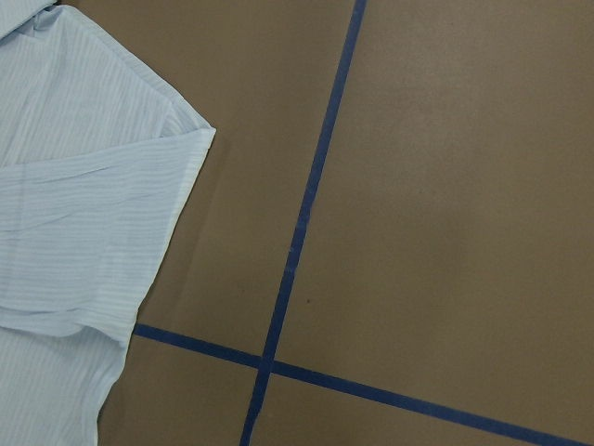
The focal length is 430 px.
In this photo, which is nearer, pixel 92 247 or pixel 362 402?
pixel 362 402

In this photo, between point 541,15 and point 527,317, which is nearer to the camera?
point 527,317

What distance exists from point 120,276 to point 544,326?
1.129 ft

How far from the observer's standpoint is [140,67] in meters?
0.395

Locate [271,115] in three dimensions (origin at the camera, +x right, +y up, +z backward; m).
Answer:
(-0.024, 0.094, -0.379)

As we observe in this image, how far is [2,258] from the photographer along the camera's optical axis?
0.372 m

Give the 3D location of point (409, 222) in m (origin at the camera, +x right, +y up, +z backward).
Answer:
(0.092, -0.001, -0.355)

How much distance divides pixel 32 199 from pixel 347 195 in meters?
0.279

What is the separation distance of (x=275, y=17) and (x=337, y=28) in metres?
0.058

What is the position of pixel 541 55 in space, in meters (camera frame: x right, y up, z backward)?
(0.211, 0.144, -0.370)

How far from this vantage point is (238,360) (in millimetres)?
347

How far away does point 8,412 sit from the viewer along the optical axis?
35.2 centimetres

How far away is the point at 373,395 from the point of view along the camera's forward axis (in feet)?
1.101

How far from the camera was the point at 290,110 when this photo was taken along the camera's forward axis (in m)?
0.378

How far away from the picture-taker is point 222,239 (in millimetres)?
365

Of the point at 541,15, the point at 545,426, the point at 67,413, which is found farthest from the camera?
the point at 541,15

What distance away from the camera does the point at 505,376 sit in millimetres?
331

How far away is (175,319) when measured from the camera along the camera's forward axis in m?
0.357

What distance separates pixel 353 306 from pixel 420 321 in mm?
55

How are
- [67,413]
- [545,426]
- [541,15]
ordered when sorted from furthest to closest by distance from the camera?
[541,15], [67,413], [545,426]

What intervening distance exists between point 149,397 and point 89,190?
18.4cm

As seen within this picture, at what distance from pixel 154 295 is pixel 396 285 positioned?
0.661 feet

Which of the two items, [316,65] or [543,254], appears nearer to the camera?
[543,254]
